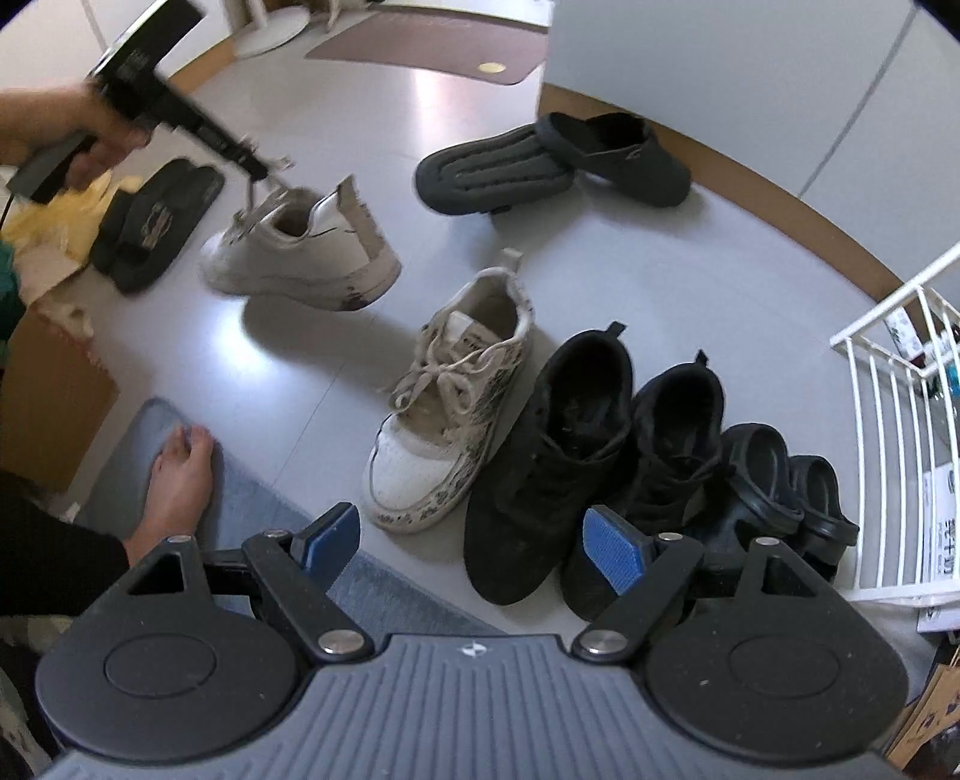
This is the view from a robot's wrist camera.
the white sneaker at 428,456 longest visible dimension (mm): 281
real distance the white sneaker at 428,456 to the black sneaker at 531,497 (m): 0.105
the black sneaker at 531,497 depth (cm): 39.8
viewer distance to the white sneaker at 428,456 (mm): 422
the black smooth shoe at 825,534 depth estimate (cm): 35.9
